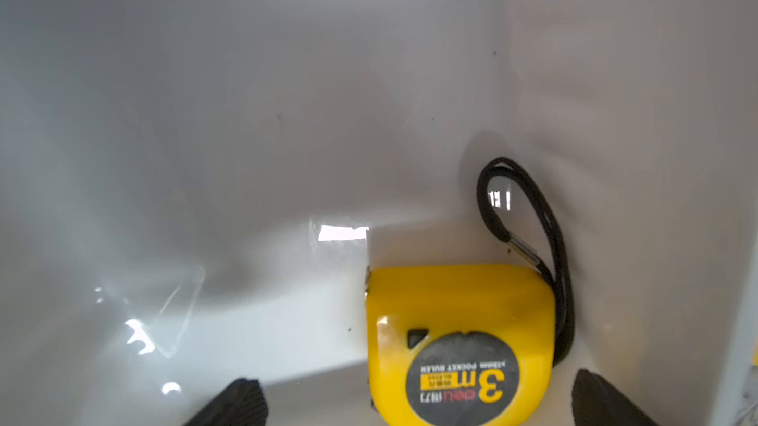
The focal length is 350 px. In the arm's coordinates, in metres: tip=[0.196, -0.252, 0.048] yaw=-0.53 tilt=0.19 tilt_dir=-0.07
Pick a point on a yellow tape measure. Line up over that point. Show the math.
Yellow tape measure: at (461, 352)
Going straight down, the gripper lands at: (414, 369)
Gap right in the picture ≈ 0.014 m
Gap up in the picture ≈ 0.004 m
Picture right, in the arm's axes = (cos(yaw), sin(yaw)) = (cos(-0.53), sin(-0.53)) = (0.863, -0.506)
Picture up, in the arm's axes = (-sin(yaw), cos(yaw)) = (0.506, 0.863)
Move = gap right * picture right + gap up * picture up = 0.014 * (0.863, -0.506) + 0.004 * (0.506, 0.863) = (0.014, -0.004) m
New position = tip + move = (0.196, -0.252) + (0.014, -0.004) = (0.210, -0.256) m
Length of the move = sqrt(0.014^2 + (-0.004)^2) = 0.015 m
Lined up already (within 0.02 m)? 0.015 < 0.02, so yes
